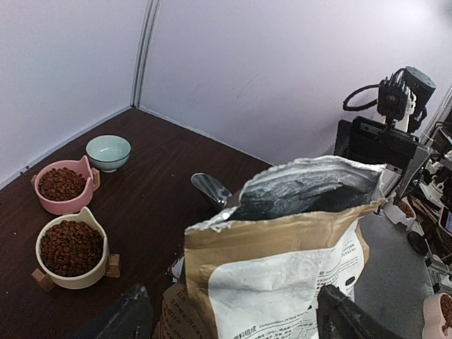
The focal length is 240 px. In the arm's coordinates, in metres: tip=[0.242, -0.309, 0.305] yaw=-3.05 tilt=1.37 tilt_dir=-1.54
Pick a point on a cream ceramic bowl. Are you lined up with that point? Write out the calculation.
Cream ceramic bowl: at (82, 282)
Where the gripper would land, going straight down: (212, 329)
Gap right in the picture ≈ -0.166 m
Gap up in the picture ≈ 0.090 m
Picture right, in the arm's axes = (cos(yaw), sin(yaw)) = (cos(-3.05), sin(-3.05)) = (-0.996, -0.091)
Picture up, in the arm's axes = (-sin(yaw), cos(yaw)) = (0.091, -0.996)
Move = gap right · picture right + gap up · picture up = -0.166 · (-0.996, -0.091) + 0.090 · (0.091, -0.996) = (0.174, -0.075) m
Goal = tip + move = (0.242, -0.309) + (0.174, -0.075) = (0.416, -0.384) m
Distance to move = √(0.174² + (-0.075)²) = 0.189 m
Lined up (within 0.02 m)? 0.189 ≥ 0.02, so no
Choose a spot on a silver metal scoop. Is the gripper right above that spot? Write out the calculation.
Silver metal scoop: at (212, 190)
Where the gripper would land, going straight down: (212, 329)
Gap right in the picture ≈ 0.016 m
Gap up in the picture ≈ 0.360 m
Picture right, in the arm's axes = (cos(yaw), sin(yaw)) = (cos(-3.05), sin(-3.05)) = (-0.996, -0.091)
Picture up, in the arm's axes = (-sin(yaw), cos(yaw)) = (0.091, -0.996)
Move = gap right · picture right + gap up · picture up = 0.016 · (-0.996, -0.091) + 0.360 · (0.091, -0.996) = (0.017, -0.360) m
Goal = tip + move = (0.242, -0.309) + (0.017, -0.360) = (0.259, -0.669) m
Distance to move = √(0.017² + (-0.360)²) = 0.360 m
Lined up (within 0.02 m)? 0.360 ≥ 0.02, so no
